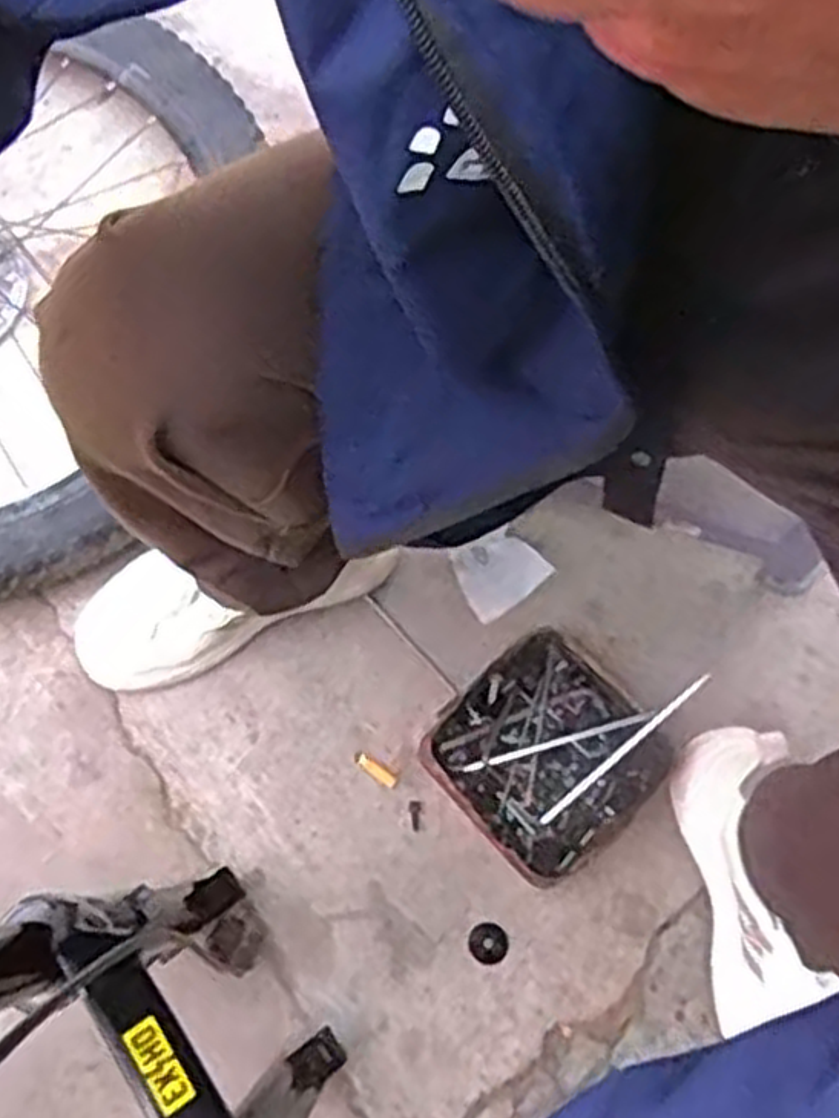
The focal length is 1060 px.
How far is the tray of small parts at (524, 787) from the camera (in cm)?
86.8
